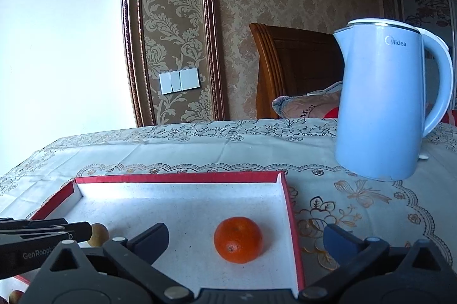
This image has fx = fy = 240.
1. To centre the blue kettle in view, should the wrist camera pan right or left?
Right.
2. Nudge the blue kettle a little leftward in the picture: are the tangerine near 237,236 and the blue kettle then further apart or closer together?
Closer together.
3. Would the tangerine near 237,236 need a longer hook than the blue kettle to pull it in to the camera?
No.
